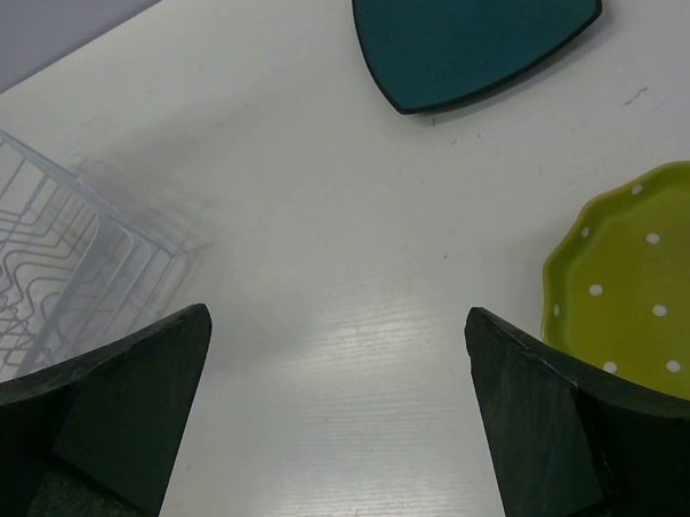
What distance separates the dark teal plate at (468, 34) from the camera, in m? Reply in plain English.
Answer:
0.376 m, roughly.
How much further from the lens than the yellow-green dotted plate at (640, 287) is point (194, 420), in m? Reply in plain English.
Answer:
Just about 0.131 m.
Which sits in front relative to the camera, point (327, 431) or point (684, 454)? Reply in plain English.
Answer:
Pretty sure it's point (684, 454).
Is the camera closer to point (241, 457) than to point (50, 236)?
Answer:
yes
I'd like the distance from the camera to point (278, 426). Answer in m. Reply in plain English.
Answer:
Its depth is about 0.380 m.
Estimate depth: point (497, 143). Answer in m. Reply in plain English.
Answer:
Estimated at 0.358 m.
